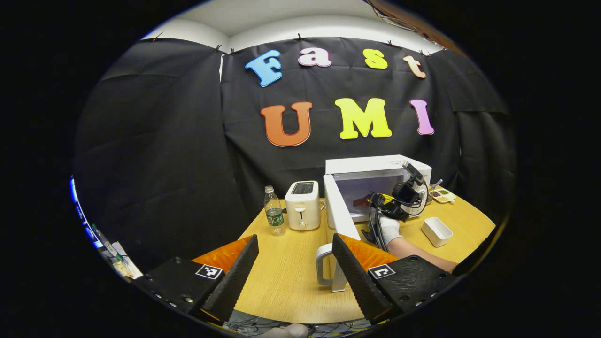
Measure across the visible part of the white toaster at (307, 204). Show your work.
Real size: about 11.7 cm
Edge pixels: (286, 206), (319, 204)
Apparent size = sqrt((319 - 286)^2 + (206 - 204)^2) = 33 px
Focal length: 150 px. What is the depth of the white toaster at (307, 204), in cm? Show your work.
Depth = focal length * real size / apparent size = 150 * 11.7 / 33 = 53.2 cm
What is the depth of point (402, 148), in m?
0.784
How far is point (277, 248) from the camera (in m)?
0.435
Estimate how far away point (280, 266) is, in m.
0.349
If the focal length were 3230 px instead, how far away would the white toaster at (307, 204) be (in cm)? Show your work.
Depth = focal length * real size / apparent size = 3230 * 11.7 / 33 = 1145.2 cm
